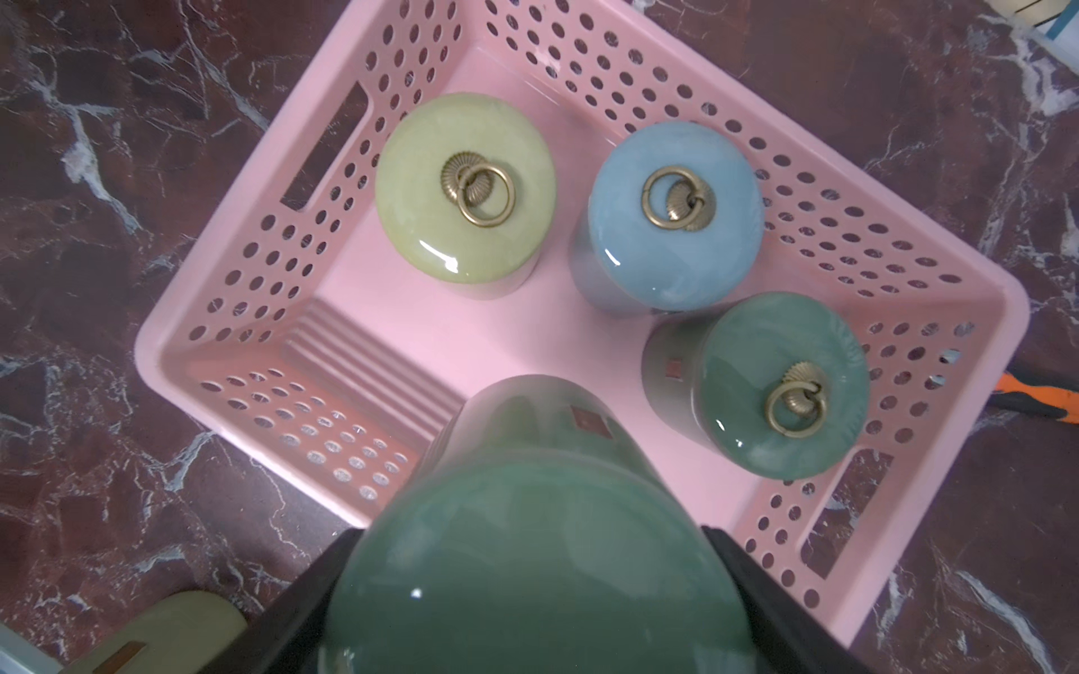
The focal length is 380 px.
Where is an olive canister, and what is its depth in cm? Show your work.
Position in the image: (466, 167)
Edges: (426, 273), (510, 105)
Size in pixels = √((510 − 426)² + (273 − 105)²) = 188 px
True size ≈ 7.8 cm
Distance from the camera = focal length × true size ÷ size in pixels = 380 × 7.8 ÷ 188 = 15.8 cm
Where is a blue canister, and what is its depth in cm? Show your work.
Position in the image: (669, 237)
Edges: (591, 193), (754, 257)
Size in pixels = √((754 − 591)² + (257 − 193)²) = 175 px
True size ≈ 7.8 cm
Distance from the camera = focal length × true size ÷ size in pixels = 380 × 7.8 ÷ 175 = 16.9 cm
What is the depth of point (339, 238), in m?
0.239
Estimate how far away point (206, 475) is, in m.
0.247
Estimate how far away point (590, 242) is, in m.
0.176
